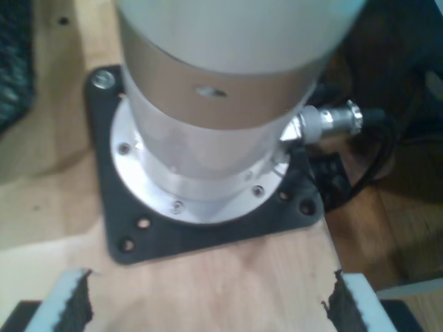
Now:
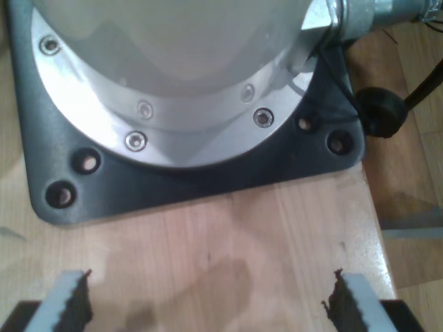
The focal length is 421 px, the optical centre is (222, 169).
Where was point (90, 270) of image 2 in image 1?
[144, 296]
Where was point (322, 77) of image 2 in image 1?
[293, 166]
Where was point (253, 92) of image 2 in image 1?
[251, 175]
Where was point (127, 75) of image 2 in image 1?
moved
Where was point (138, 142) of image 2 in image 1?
[178, 208]
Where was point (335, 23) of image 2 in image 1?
[299, 136]
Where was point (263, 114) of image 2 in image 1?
[257, 189]
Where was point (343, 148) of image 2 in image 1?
[309, 211]
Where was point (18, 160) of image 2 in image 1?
[95, 222]
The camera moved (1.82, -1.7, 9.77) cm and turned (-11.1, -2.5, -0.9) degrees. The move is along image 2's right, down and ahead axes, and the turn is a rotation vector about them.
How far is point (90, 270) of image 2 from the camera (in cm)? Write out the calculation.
Same point in image 1: (144, 296)
Lens distortion: small
Without the rotation = (144, 296) rotated by (11.1, 2.5, 0.9) degrees = (164, 209)
Disparity in x = 164 - 90 = 74 px
Pixels from centre = 164 - 222 = -58 px
Depth = (focal length * move right - pixels from centre * move ahead) / disparity = (421 * 1.82 - (-58) * 9.77) / 74 = (766.22 - (-566.66)) / 74 = 1332.88 / 74 = 18.0 cm
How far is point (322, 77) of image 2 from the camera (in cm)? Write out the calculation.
Same point in image 1: (293, 166)
Lens distortion: small
Without the rotation = (293, 166) rotated by (11.1, 2.5, 0.9) degrees = (314, 84)
Disparity in x = 314 - 322 = -8 px, too small to triangulate
Depth ≈ 17.9 cm
